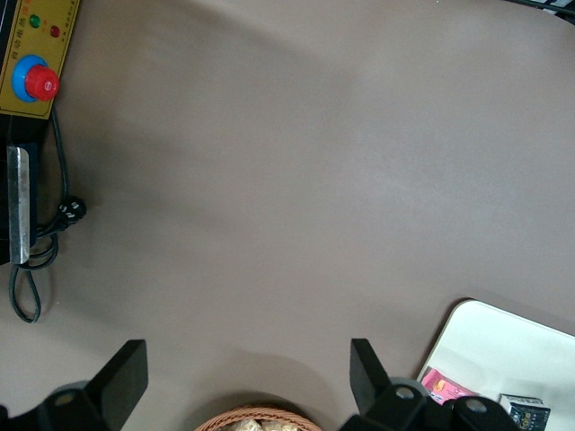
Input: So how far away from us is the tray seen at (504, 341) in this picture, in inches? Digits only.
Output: 21
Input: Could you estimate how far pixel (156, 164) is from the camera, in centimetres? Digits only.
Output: 52
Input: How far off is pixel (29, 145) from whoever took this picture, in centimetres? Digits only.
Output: 47
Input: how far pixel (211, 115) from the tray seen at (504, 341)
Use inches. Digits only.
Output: 22
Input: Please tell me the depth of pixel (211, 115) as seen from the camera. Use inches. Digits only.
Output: 20
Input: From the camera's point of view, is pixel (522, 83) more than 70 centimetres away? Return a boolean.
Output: False
